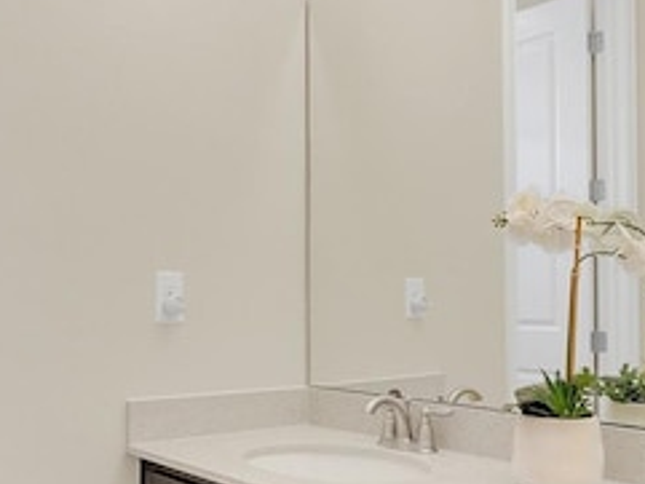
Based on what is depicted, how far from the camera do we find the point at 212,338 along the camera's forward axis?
2.10 meters

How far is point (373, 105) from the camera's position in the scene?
7.32 ft

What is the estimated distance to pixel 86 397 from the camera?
1.85m

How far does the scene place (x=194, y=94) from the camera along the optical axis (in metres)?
2.10

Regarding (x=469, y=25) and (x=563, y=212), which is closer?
(x=563, y=212)

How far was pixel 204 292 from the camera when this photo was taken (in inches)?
82.3

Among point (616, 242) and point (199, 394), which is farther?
point (199, 394)

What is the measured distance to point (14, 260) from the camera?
1743 millimetres

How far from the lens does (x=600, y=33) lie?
1.79 meters

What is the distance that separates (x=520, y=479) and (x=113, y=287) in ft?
3.27

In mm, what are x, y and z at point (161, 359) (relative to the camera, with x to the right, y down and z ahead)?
(-404, 294, 1988)

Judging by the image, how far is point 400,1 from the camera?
7.15 ft

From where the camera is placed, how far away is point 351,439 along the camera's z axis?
207 cm

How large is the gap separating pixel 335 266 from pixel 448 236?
360mm

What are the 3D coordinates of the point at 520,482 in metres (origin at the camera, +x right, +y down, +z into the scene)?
(0.36, 0.44, 1.52)

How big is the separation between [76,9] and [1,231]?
21.8 inches

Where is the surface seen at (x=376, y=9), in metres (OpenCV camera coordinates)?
(0.13, -0.61, 2.22)

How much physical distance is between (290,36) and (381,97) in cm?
34

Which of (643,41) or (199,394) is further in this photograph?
(199,394)

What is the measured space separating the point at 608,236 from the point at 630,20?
1.45 feet

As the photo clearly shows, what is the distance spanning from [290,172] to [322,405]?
0.65 meters
